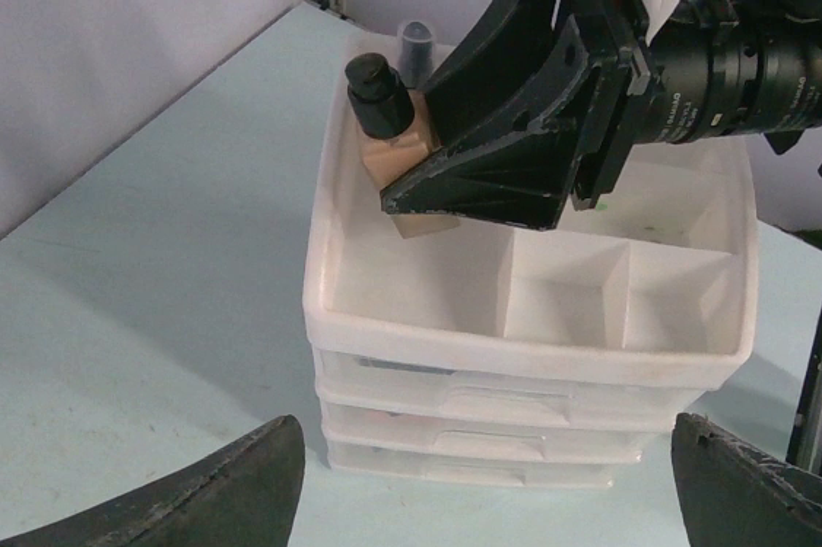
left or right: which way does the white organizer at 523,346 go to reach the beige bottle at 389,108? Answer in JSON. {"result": "left"}
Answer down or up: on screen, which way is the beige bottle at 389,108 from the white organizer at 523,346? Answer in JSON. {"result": "up"}
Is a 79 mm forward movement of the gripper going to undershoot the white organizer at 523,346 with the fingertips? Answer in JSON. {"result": true}
